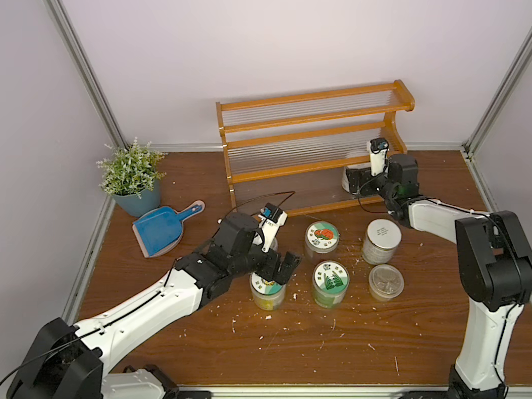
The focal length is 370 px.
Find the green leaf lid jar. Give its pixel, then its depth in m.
(330, 279), 0.846 m
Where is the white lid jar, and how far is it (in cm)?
(380, 245), 89.2 cm
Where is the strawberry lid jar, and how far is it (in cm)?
(321, 236), 91.6 cm
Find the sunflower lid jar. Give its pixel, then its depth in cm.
(266, 295), 82.4 cm
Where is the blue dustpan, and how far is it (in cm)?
(157, 230), 102.8 cm
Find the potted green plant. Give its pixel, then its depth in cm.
(133, 174), 97.2 cm
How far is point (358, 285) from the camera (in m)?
0.926
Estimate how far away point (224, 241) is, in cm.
63.3
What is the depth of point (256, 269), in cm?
71.7
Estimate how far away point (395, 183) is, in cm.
80.9
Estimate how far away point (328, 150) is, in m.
1.013
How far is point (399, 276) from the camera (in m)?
0.877
